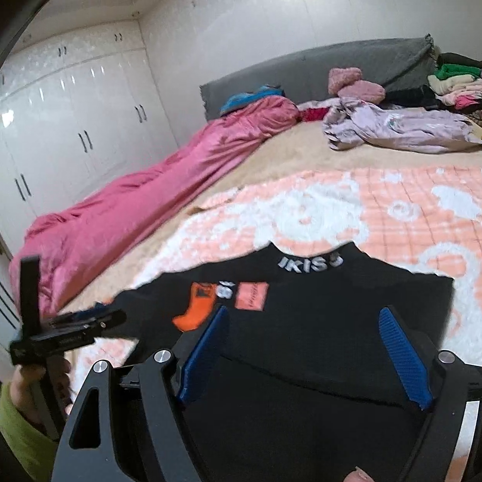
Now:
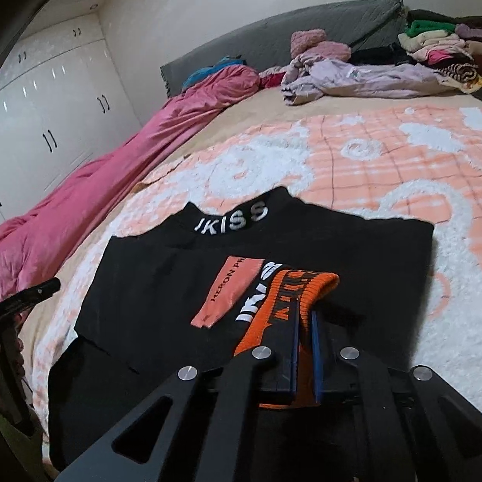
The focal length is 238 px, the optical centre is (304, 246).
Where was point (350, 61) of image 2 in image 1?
[383, 101]
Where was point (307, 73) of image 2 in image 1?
[348, 117]
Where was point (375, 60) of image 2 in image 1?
[407, 102]
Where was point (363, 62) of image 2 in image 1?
[396, 104]
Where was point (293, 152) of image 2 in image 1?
[348, 206]
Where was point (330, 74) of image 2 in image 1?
[370, 123]
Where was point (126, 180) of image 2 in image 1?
[177, 199]
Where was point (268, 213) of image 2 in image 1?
[343, 261]
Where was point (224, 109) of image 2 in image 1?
[265, 140]
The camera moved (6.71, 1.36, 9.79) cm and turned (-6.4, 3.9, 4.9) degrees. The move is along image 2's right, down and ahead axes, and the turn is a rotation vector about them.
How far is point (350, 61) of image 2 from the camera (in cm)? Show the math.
In image 1: (383, 101)
Lens distortion: too large to triangulate
Estimated depth ≈ 119.3 cm
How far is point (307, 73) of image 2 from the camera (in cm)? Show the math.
In image 1: (348, 117)
Lens distortion: too large to triangulate
Estimated depth ≈ 80.6 cm
